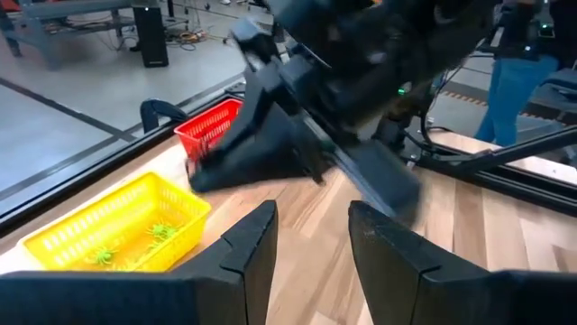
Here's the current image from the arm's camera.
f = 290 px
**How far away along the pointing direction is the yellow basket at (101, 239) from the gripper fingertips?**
Roughly 0.196 meters.

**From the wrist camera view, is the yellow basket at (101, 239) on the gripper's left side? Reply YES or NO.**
YES.

